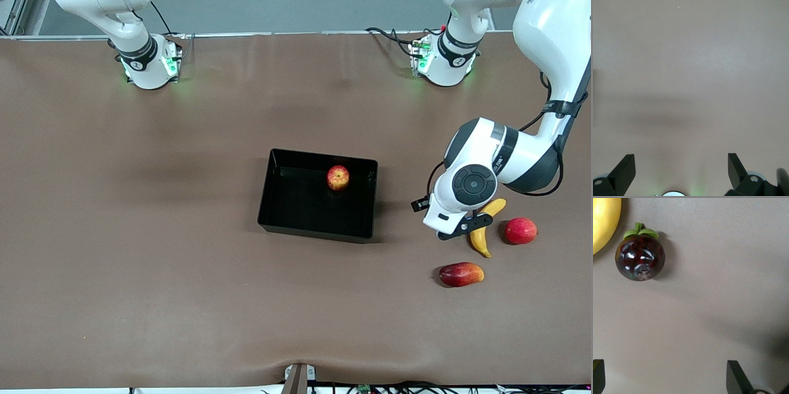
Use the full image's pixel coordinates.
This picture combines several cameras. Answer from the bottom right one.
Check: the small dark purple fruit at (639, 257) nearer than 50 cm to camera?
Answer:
Yes
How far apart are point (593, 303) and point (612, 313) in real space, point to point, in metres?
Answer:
Looks like 0.037 m.
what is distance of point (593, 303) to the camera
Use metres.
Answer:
Estimated at 0.337 m.
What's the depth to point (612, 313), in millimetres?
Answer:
334 mm.
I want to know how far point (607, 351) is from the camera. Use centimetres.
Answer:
Around 36.7 cm.
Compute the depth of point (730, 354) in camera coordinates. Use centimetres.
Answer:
Estimated at 30.9 cm.
